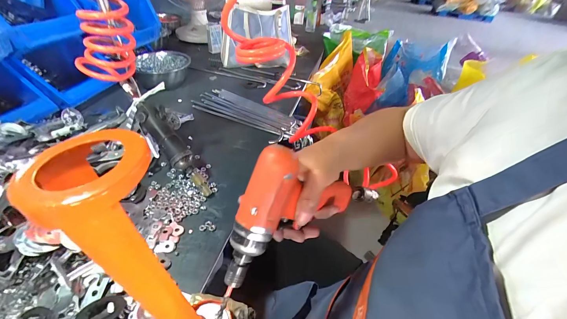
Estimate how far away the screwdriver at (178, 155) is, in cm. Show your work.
Opposite edges: (138, 103), (210, 194)
Actual size parallel to the image plane ≈ 21.3 cm
Apparent size = sqrt((210 - 138)^2 + (194 - 103)^2) = 116 px
Focal length ≈ 250 px
Depth = focal length * actual size / apparent size = 250 * 21.3 / 116 = 45.9 cm
